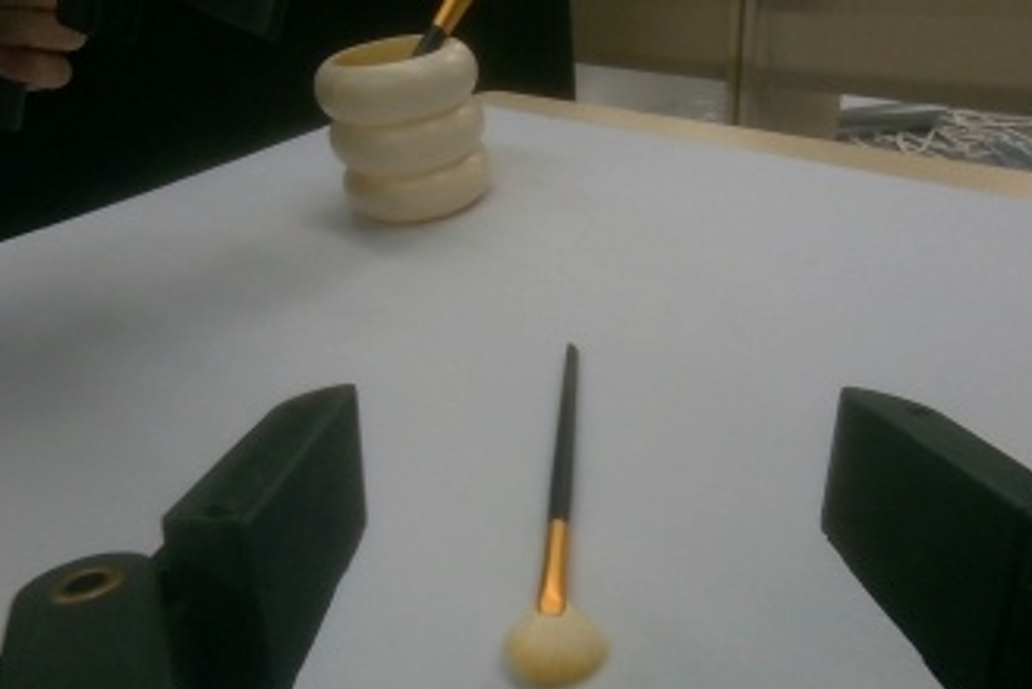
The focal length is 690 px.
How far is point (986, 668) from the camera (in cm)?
7.1
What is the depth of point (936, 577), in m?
0.08
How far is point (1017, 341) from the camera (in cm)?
28.7
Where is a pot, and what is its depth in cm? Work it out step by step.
Location: (404, 130)
Edge pixels: (331, 139), (484, 120)
Apparent size = √((484 − 331)² + (139 − 120)²) = 154 px
Real size ≈ 9.9 cm
Distance from the camera = focal length × real size ÷ apparent size = 690 × 9.9 ÷ 154 = 44.4 cm
